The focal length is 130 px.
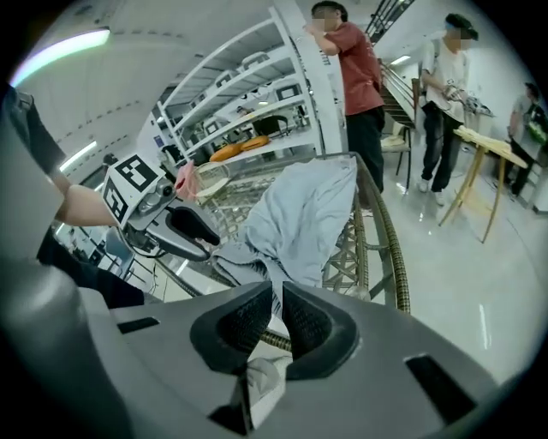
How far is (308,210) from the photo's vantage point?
240 mm

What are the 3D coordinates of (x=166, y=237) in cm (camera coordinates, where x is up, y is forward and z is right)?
(-2.6, 14.4, -14.5)

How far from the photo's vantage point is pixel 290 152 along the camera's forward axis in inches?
79.28

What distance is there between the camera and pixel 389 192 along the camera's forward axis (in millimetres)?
1094

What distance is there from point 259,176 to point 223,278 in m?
0.489

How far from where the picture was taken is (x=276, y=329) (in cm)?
12.2

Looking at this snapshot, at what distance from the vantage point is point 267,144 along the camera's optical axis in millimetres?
1481

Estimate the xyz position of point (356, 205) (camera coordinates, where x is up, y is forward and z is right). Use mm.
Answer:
(25, 230, 161)

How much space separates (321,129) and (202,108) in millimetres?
1511

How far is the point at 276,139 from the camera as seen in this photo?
162.1 cm

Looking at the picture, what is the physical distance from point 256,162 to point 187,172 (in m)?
1.201

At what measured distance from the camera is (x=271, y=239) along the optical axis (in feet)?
0.677

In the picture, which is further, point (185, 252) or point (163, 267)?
point (163, 267)

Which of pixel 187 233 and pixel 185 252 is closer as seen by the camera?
pixel 185 252

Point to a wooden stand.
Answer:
[491, 145]

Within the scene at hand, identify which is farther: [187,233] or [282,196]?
[282,196]

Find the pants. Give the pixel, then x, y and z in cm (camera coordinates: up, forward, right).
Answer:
(300, 214), at (0.7, 23.8, 4.7)

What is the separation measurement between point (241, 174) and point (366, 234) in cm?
64.9

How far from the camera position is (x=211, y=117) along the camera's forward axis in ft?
4.610
